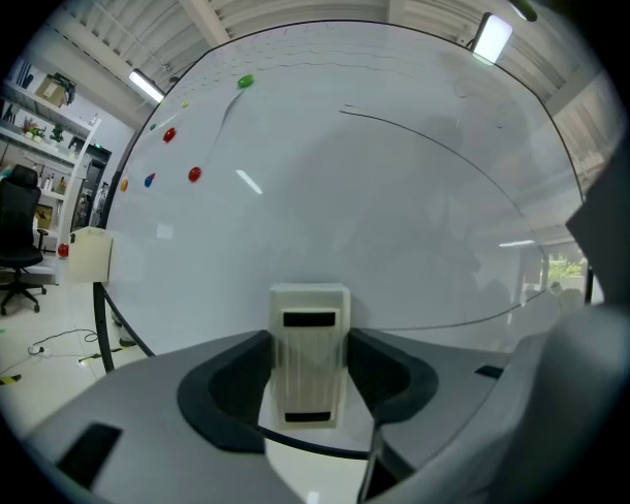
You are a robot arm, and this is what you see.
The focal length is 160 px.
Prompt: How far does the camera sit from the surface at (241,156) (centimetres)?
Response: Roughly 15.5 centimetres.

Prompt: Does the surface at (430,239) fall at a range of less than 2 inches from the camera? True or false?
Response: False

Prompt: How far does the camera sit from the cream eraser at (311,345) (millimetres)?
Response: That's 90 millimetres.

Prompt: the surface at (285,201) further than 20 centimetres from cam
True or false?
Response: False

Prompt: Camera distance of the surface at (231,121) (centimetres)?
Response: The depth is 16.5 centimetres.

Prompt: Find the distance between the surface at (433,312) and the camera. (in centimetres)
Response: It's about 11.5 centimetres away.

